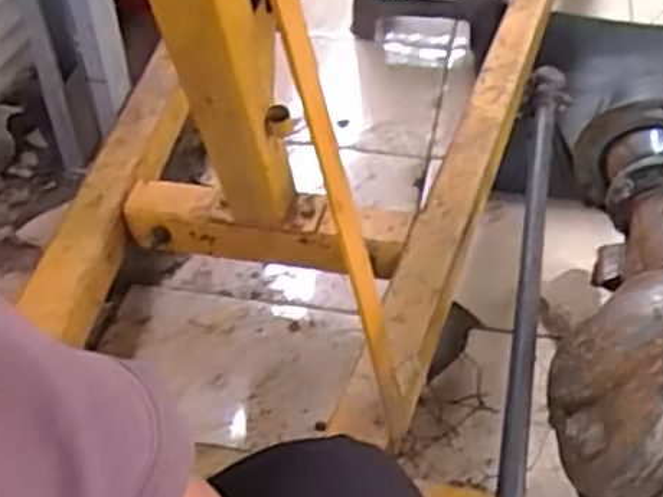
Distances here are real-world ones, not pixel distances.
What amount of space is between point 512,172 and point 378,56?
58.3 centimetres

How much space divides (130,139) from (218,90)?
0.415 metres

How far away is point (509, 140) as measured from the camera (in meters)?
1.267

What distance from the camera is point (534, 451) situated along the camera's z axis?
1066mm

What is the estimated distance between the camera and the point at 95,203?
114.3cm

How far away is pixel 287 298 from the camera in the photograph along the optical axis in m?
1.255

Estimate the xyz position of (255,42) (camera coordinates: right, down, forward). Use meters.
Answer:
(-0.079, -0.222, 0.905)

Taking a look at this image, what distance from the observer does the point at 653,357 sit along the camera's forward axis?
66.5 cm

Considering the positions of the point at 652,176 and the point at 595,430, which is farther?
the point at 652,176

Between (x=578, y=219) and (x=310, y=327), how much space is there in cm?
45.7

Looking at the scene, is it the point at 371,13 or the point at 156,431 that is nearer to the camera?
the point at 156,431

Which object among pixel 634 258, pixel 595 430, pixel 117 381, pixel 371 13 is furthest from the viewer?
pixel 371 13

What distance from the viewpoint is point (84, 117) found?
1324 mm

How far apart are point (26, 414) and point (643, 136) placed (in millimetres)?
861

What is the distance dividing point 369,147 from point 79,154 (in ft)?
1.626

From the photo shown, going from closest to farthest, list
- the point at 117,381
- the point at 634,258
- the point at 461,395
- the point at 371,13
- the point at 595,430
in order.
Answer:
the point at 117,381
the point at 595,430
the point at 634,258
the point at 461,395
the point at 371,13

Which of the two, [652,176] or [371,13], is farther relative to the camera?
[371,13]

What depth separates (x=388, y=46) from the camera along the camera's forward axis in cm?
178.1

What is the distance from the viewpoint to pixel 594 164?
997mm

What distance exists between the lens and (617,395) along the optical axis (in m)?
0.695

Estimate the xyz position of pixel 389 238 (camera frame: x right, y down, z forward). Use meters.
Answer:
(0.080, -0.014, 1.119)

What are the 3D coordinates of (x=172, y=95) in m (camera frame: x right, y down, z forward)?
(-0.246, -0.241, 1.343)

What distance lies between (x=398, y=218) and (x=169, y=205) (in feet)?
1.027
